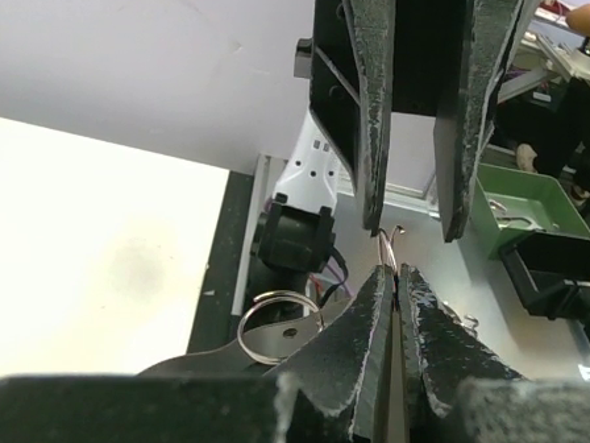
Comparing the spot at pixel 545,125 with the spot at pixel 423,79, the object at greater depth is the spot at pixel 545,125.
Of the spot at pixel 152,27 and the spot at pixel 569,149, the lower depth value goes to the spot at pixel 152,27.
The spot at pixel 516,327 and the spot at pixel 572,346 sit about 8.7 cm from each other.
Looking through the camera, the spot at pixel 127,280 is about 66.6 cm away.
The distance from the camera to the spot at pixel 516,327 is 74.6 cm.
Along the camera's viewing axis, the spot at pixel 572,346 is 74.4 cm out.
